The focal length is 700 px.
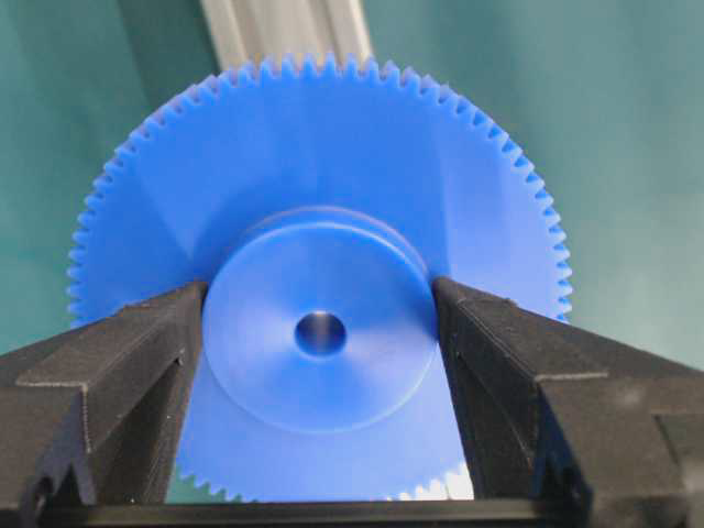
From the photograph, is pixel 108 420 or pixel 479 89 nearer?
pixel 108 420

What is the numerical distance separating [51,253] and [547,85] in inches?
9.23

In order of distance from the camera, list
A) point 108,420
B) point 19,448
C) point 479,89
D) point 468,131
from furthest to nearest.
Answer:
1. point 479,89
2. point 468,131
3. point 108,420
4. point 19,448

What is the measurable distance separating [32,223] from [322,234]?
222 mm

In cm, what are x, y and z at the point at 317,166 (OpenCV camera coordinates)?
(-0.5, -2.1, 15.9)

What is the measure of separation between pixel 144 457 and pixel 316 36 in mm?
194

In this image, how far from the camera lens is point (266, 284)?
0.153m

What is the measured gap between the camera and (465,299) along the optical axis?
137 millimetres

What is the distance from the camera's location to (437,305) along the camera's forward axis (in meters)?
0.154

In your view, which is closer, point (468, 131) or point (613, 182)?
point (468, 131)

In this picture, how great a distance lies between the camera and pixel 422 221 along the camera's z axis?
0.161 m

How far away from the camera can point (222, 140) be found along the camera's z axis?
156 millimetres

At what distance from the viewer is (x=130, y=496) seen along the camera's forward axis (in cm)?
12.3

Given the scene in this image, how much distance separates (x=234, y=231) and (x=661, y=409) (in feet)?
0.338

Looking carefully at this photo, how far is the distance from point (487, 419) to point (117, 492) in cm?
6.8

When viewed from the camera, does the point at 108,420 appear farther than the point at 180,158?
No

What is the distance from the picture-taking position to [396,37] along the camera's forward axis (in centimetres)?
29.6

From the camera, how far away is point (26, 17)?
0.300 meters

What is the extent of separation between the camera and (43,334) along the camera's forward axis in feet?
1.096

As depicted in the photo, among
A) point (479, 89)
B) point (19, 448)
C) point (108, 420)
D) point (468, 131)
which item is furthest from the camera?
point (479, 89)

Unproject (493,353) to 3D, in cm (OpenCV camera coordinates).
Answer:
(2.5, 1.5, 11.4)

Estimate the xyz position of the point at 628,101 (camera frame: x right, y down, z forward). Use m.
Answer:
(0.123, -0.067, 0.297)

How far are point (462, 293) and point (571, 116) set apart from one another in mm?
185
